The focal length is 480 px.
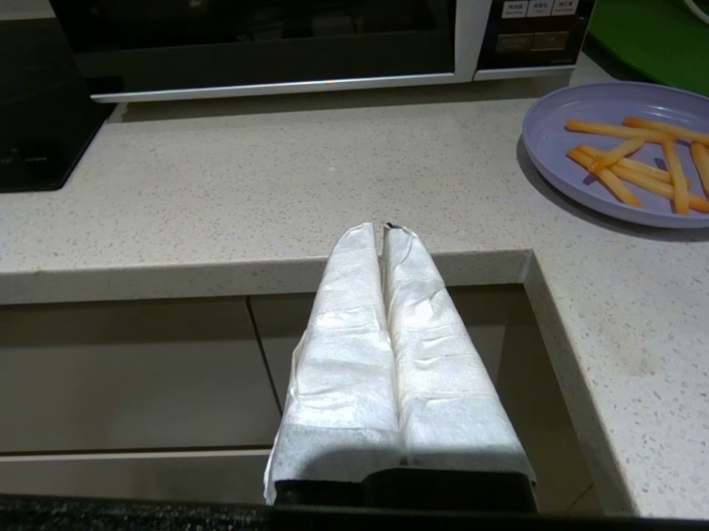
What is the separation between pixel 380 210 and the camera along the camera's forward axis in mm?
375

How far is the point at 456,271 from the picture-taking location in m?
0.357

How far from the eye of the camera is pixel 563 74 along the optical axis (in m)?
0.476

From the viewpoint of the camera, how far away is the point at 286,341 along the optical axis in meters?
0.426

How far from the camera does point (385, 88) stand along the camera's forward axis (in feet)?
1.592

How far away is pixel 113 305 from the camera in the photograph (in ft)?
1.235

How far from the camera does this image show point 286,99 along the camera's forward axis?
19.18 inches

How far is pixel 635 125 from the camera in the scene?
1.365 feet
